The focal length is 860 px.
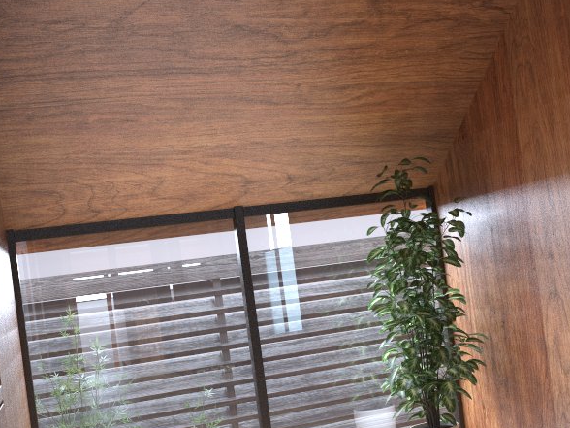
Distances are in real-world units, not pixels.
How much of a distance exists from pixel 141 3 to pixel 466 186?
2.05m

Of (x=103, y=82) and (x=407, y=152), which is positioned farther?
(x=407, y=152)

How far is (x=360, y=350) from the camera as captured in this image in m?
4.89

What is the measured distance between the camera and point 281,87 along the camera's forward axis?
4.08 m

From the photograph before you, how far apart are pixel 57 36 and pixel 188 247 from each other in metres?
1.51

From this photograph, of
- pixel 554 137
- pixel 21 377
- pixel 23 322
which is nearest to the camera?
pixel 554 137

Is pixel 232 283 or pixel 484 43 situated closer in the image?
pixel 484 43

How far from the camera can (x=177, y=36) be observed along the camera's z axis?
12.1ft

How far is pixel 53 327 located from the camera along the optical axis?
14.7 ft

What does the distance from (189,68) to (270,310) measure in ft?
5.04

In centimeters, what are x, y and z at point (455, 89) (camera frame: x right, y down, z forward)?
(87, -64, 439)

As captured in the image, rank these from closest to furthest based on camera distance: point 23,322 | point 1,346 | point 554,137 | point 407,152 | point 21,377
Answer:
1. point 1,346
2. point 554,137
3. point 21,377
4. point 23,322
5. point 407,152

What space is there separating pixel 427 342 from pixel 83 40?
2.23 meters

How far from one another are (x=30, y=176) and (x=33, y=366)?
100 cm

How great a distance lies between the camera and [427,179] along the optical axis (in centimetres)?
499

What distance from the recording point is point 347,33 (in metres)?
3.90

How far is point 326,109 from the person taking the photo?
4280 millimetres

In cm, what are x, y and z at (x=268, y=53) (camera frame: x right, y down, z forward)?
(-7, -71, 389)

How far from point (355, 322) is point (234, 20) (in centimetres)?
197

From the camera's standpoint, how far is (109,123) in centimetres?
401

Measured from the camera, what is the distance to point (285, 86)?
13.4 ft

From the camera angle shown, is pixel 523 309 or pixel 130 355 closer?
pixel 523 309

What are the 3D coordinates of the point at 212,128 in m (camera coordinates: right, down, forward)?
(-0.35, -0.41, 4.20)
